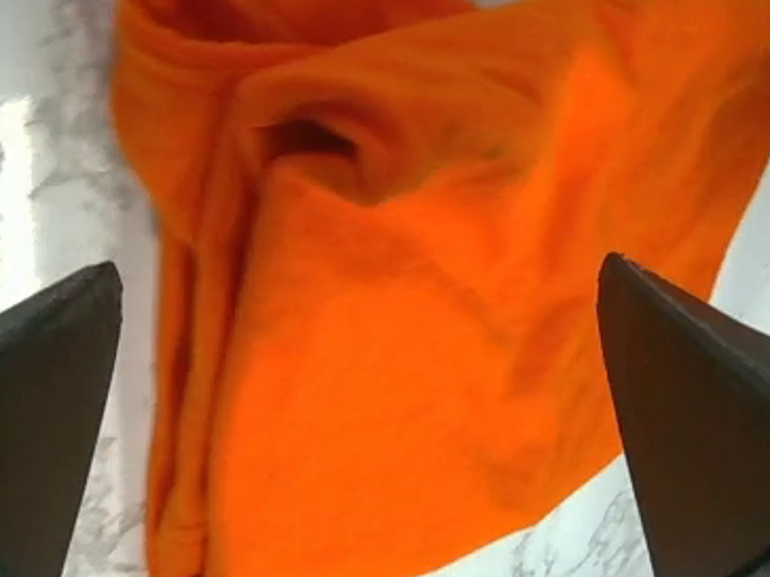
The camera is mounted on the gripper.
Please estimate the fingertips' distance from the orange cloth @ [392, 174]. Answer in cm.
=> 2.2cm from the fingertips.
